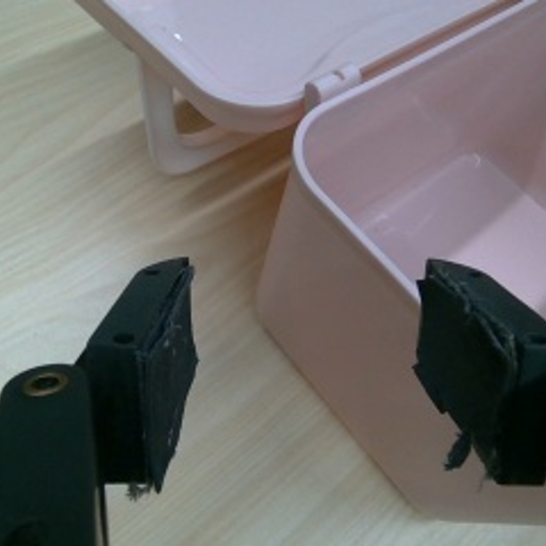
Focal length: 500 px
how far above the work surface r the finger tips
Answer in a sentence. To bring its tips level with the work surface, the hand must descend 0.142 m.
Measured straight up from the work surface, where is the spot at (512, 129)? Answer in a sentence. The spot at (512, 129) is 0.036 m above the work surface.
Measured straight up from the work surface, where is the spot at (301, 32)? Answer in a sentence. Measured up from the work surface, the spot at (301, 32) is at 0.097 m.
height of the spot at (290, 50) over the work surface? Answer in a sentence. Relative to the work surface, the height of the spot at (290, 50) is 0.098 m.
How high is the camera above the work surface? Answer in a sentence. The camera is 0.244 m above the work surface.
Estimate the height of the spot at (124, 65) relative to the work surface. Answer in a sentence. Relative to the work surface, the height of the spot at (124, 65) is 0.000 m.
